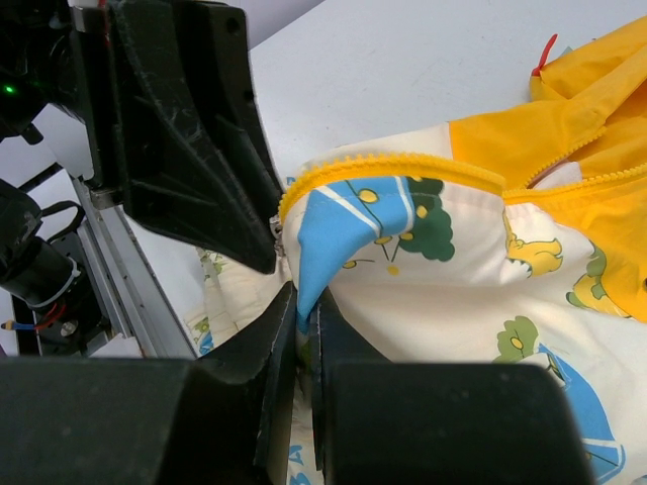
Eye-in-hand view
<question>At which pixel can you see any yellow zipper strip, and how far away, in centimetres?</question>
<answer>[404, 162], 11.9 cm</answer>
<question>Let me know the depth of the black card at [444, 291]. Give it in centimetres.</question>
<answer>I can't spot any black card.</answer>
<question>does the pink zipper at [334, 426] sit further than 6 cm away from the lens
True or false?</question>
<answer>I don't see the pink zipper anywhere in the frame.</answer>
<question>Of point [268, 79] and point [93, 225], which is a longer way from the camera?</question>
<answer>Point [268, 79]</answer>
